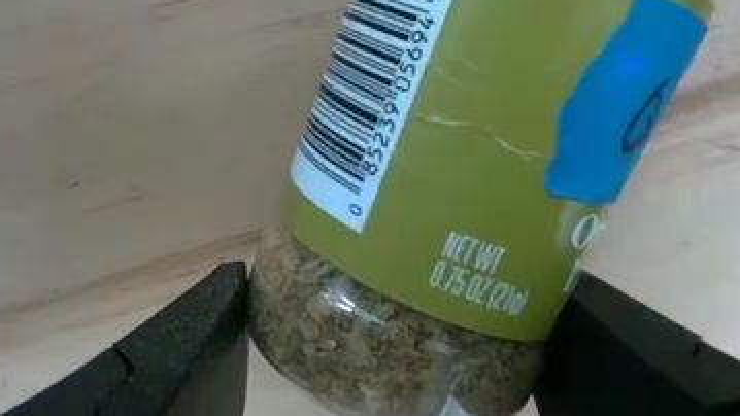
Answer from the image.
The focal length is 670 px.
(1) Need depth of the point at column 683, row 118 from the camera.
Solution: 12.0 cm.
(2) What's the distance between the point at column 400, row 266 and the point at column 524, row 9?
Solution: 3.1 cm.
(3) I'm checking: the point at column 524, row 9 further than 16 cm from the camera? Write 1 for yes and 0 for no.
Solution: 0
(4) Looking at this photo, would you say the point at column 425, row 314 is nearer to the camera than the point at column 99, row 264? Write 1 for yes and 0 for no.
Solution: 1
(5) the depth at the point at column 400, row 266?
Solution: 7.6 cm.
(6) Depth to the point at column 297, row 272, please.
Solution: 8.3 cm.
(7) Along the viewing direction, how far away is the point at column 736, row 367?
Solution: 7.3 cm.
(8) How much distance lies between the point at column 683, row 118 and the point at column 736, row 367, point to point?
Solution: 5.9 cm.
